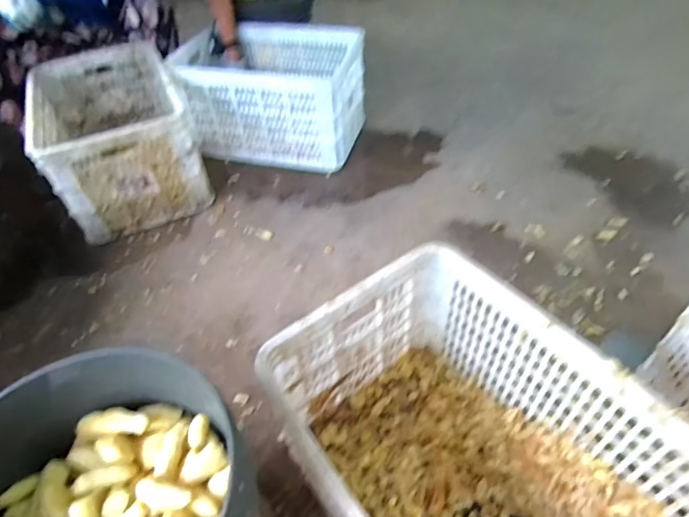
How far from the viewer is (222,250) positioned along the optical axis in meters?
1.14

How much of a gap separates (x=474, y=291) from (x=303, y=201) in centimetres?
68.9

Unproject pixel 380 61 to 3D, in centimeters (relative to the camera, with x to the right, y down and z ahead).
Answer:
(16.4, -90.2, 204.8)

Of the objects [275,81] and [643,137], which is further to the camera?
[643,137]

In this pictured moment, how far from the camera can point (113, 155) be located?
3.558 ft

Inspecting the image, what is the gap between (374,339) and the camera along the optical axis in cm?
76.2

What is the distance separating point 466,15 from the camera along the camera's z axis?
2.05m

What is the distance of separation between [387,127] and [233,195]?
0.61m

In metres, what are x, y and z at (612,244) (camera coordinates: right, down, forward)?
(0.639, -0.034, 1.069)

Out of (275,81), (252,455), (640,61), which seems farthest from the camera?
(640,61)

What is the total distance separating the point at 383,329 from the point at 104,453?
43.6 cm

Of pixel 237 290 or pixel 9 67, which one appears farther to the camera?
pixel 9 67

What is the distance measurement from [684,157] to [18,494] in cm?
185.8

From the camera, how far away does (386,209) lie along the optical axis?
4.180ft

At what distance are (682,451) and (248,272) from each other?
858 mm

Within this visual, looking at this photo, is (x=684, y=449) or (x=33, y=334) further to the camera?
(x=33, y=334)

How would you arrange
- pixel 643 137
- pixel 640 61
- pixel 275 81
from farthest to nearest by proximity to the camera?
pixel 640 61 > pixel 643 137 > pixel 275 81

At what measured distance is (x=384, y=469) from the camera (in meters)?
0.70

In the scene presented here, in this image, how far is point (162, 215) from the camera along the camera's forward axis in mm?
1223

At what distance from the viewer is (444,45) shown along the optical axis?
6.307 feet

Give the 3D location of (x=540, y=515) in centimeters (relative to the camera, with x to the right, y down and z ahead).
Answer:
(27.2, 35.7, 62.2)

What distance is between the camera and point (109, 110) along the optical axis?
1480mm

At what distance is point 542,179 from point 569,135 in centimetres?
36.2
